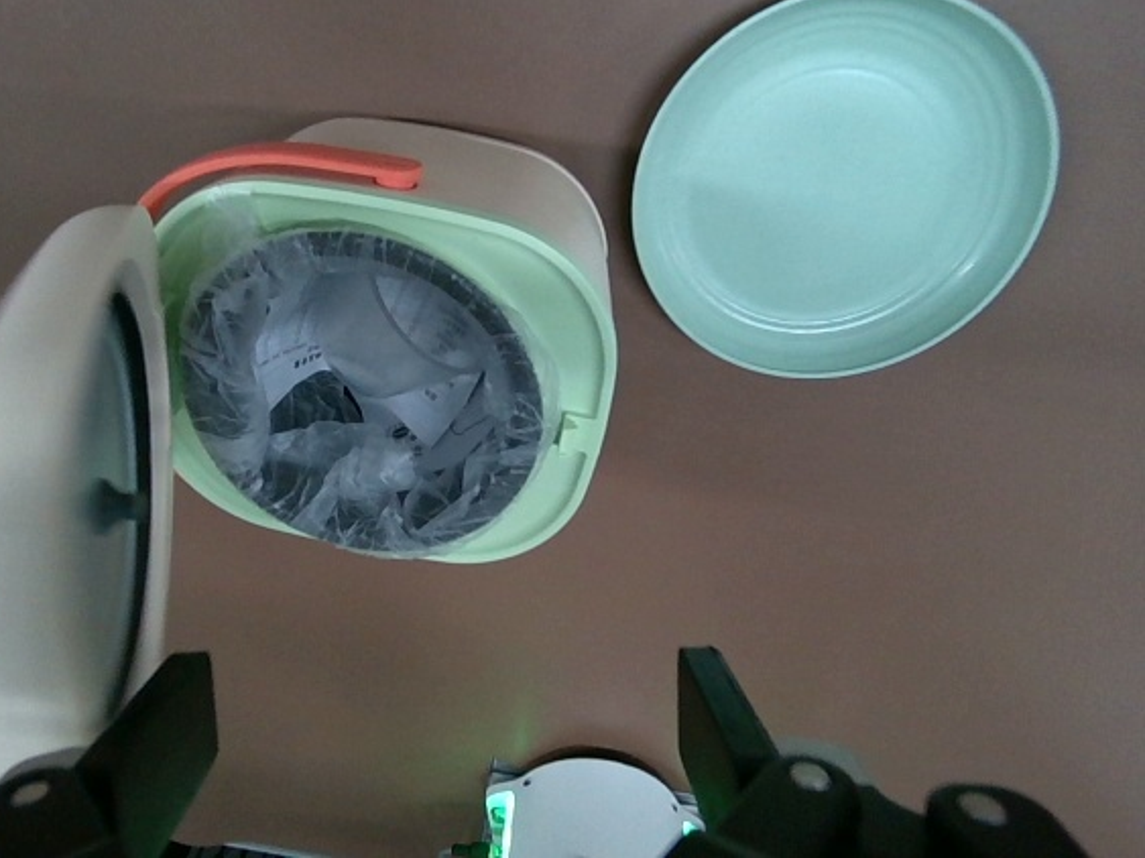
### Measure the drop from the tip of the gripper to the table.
31.4cm

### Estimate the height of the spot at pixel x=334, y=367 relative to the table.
15.8cm

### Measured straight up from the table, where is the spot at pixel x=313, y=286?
16.1cm

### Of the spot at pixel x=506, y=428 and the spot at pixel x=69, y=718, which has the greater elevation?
the spot at pixel x=69, y=718

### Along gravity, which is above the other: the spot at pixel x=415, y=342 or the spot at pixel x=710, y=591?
the spot at pixel x=415, y=342

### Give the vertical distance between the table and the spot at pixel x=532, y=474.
17.5cm

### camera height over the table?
42.1cm

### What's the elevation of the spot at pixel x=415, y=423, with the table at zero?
16.2cm

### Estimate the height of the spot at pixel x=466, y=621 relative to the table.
0.0cm

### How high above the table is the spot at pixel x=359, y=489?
17.0cm

